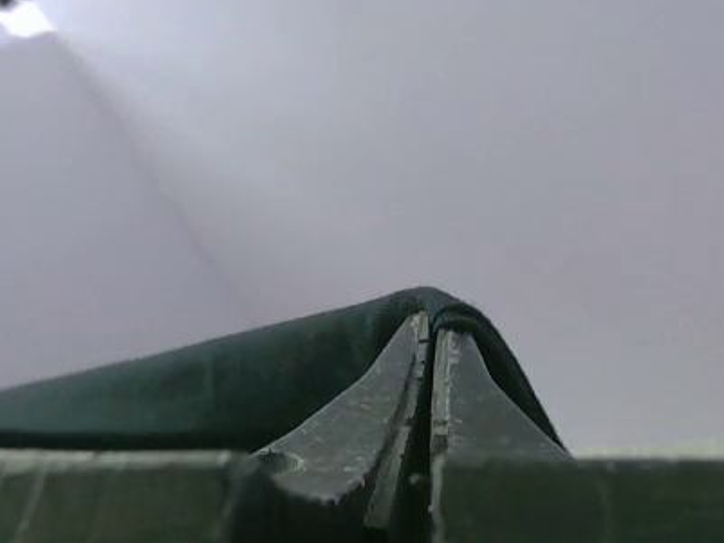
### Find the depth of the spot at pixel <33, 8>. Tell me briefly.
Roughly 1.055 metres from the viewpoint.

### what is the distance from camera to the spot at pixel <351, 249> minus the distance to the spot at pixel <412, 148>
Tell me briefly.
0.149 metres more distance.

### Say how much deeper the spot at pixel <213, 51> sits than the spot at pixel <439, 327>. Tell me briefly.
0.806 metres, approximately.

